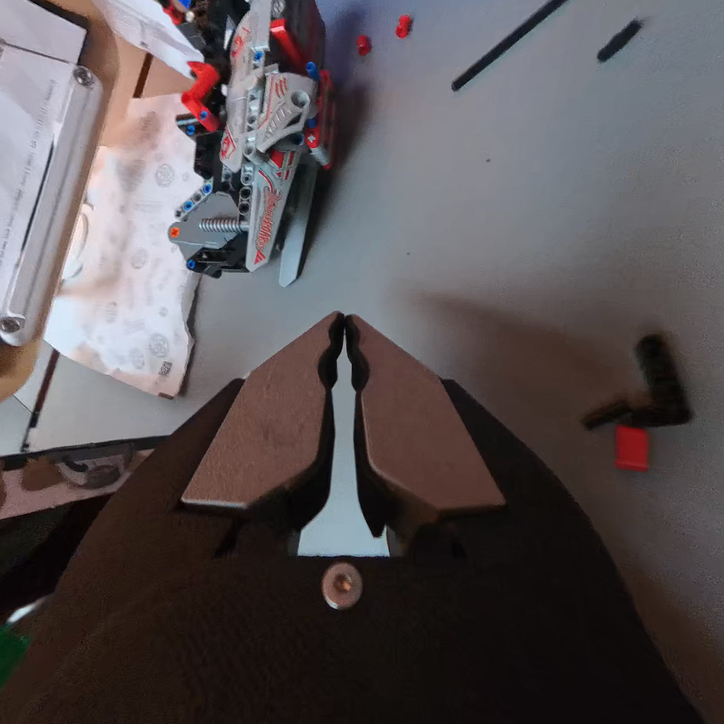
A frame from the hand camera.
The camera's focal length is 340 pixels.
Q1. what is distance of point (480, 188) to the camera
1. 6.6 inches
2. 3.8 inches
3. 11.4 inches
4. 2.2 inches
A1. 1. 6.6 inches

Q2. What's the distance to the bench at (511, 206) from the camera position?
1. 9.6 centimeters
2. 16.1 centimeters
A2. 2. 16.1 centimeters

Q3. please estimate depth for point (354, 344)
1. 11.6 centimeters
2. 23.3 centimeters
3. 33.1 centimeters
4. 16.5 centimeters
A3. 1. 11.6 centimeters

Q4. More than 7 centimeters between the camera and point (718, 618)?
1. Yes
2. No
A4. 1. Yes

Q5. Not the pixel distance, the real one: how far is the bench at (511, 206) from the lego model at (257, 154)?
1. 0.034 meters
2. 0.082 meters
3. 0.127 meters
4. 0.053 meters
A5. 3. 0.127 meters

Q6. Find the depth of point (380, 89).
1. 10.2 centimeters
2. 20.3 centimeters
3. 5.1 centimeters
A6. 2. 20.3 centimeters

